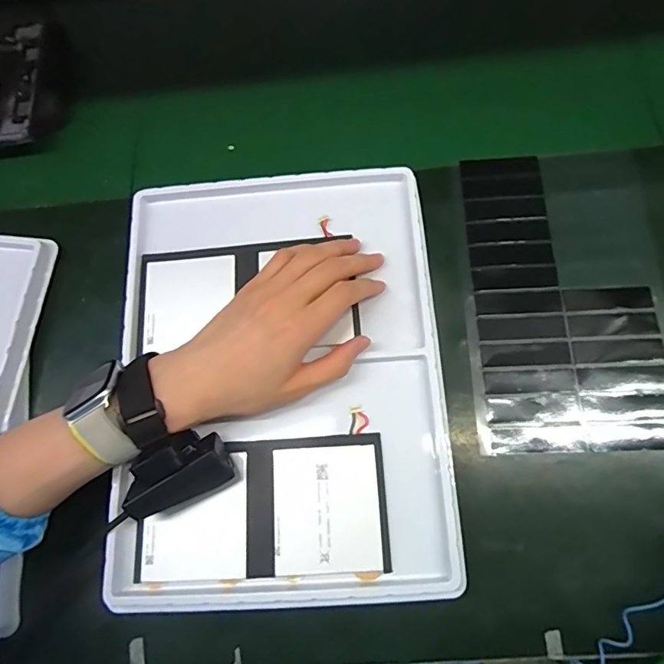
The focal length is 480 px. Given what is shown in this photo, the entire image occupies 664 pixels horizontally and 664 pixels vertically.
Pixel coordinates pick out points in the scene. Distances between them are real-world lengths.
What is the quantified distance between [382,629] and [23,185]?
535 mm

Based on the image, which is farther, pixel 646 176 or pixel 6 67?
pixel 6 67

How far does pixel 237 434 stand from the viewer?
0.357 meters

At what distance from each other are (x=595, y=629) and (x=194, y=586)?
273mm

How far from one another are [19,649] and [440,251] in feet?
1.465

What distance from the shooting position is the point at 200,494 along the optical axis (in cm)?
33.0

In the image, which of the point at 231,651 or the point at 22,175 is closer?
the point at 231,651

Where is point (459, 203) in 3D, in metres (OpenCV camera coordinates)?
(0.113, -0.114, 0.427)

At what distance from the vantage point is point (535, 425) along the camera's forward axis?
36.8cm

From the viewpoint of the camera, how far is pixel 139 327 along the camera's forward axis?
380 mm

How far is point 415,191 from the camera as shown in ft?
1.300

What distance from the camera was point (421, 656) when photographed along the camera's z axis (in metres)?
0.338

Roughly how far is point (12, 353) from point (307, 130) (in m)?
0.335

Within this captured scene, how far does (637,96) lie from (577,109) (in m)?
0.052

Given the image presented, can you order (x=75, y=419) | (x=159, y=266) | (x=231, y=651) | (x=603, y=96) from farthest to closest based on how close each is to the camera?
(x=603, y=96)
(x=159, y=266)
(x=231, y=651)
(x=75, y=419)

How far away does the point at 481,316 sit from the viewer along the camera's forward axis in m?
0.399

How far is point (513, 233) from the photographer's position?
0.417 meters

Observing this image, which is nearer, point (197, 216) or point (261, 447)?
point (261, 447)

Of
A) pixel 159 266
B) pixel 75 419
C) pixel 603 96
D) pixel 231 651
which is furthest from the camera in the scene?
pixel 603 96

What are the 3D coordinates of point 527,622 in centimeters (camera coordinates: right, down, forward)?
(13.7, 20.4, 33.8)

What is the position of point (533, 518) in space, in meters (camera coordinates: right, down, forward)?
(0.147, 0.136, 0.351)

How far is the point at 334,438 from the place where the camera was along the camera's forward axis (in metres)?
0.348

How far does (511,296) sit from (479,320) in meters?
0.035
